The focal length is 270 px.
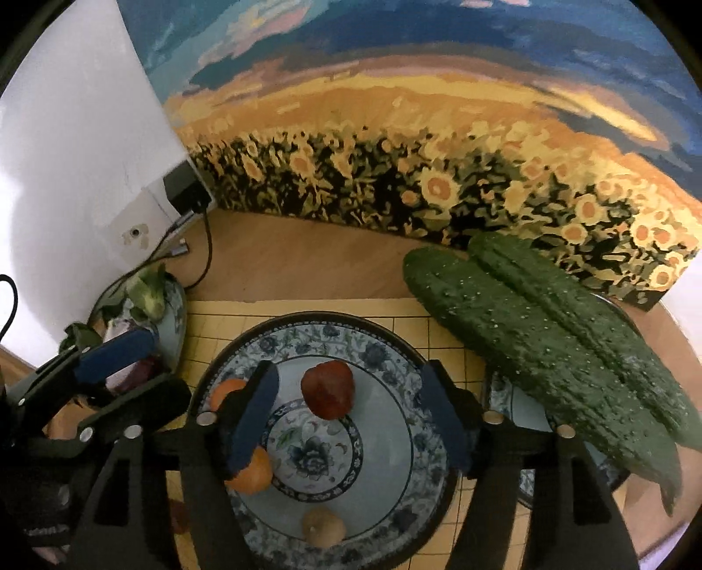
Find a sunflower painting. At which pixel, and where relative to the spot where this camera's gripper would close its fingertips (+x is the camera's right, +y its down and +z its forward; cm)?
(439, 176), offset (5.5, -11.2, 2.6)

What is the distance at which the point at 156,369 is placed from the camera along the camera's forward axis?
0.165 meters

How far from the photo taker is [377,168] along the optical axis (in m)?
0.172

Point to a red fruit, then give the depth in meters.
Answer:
[328, 389], 0.131 meters

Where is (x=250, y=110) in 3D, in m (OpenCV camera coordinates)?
(-0.079, -0.143, 0.164)

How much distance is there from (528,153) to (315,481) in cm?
22.3

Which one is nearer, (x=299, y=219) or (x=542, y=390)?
(x=542, y=390)

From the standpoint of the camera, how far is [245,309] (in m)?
0.211

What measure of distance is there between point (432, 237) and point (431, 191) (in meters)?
0.045

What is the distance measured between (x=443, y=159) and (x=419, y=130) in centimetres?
2.3

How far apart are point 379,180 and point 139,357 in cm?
22.2

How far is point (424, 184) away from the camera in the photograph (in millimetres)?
166

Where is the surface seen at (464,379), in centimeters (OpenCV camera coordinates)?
(6.9, 5.2, 14.8)

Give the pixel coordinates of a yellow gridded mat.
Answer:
(307, 309)

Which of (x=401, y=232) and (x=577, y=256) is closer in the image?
(x=577, y=256)

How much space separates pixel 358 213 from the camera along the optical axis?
0.724 ft

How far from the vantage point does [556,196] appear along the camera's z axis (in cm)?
11.9

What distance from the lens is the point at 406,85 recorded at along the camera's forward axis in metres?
0.112

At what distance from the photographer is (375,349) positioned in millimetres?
158

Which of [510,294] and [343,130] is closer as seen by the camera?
[510,294]

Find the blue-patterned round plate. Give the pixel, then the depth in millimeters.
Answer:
(386, 351), 154 millimeters
